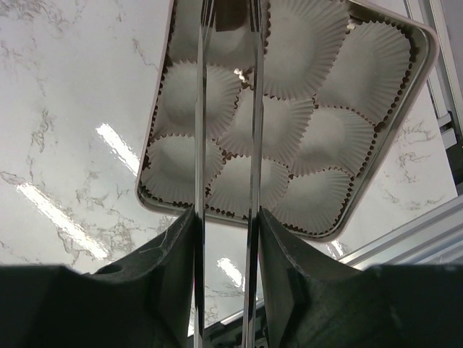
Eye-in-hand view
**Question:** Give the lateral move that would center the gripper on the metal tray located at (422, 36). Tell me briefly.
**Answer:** Roughly 14 cm right.

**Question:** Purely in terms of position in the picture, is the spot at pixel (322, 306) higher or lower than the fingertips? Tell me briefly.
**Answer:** The spot at pixel (322, 306) is lower in the picture.

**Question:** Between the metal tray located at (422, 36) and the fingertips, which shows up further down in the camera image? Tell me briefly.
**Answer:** The fingertips are further down in the camera image.

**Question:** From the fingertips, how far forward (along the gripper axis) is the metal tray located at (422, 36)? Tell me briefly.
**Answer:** About 12 cm.

